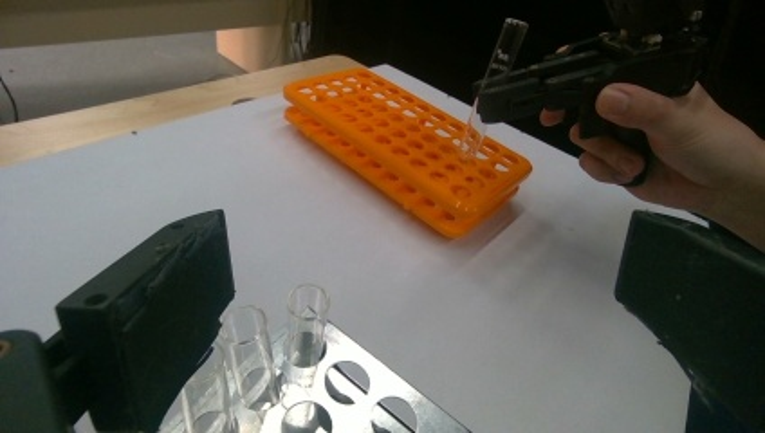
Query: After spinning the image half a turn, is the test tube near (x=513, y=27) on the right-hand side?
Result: No.
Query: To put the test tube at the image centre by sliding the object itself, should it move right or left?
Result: Left.
